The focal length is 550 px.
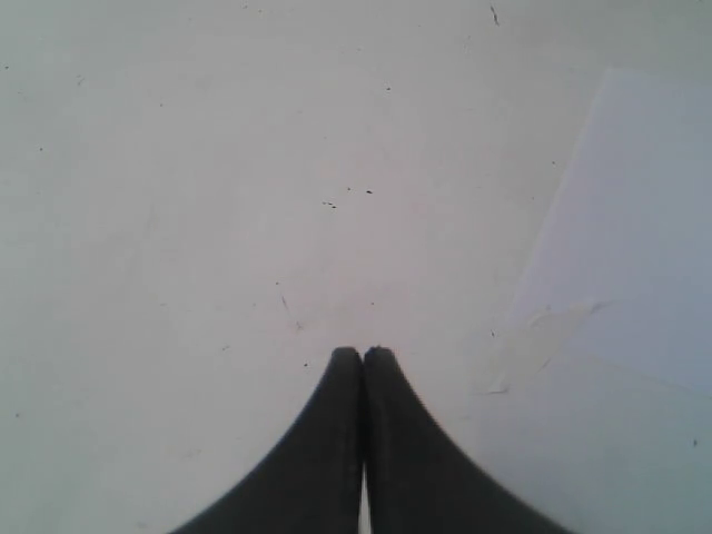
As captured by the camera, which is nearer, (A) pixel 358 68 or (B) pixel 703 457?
(B) pixel 703 457

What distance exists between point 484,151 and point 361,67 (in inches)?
5.04

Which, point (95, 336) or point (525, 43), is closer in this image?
point (95, 336)

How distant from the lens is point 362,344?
0.834ft

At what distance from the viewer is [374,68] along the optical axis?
0.40m

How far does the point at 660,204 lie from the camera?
0.955 ft

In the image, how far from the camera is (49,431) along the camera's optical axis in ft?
0.80

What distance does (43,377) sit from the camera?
0.26 meters

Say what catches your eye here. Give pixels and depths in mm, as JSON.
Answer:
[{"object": "paper", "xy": [635, 223], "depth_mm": 285}]

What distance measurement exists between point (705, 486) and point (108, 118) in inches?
15.98

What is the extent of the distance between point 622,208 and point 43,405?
0.30 m

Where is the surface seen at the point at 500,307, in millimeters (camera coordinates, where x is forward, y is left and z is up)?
(260, -69, -31)

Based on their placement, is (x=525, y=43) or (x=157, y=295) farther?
(x=525, y=43)

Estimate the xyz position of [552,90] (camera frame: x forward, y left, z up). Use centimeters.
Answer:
(36.1, -13.0, 10.0)

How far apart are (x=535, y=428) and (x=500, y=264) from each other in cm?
8.4

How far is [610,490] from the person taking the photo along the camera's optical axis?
0.20 meters

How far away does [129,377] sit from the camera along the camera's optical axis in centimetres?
25.6

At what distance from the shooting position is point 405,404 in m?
0.09
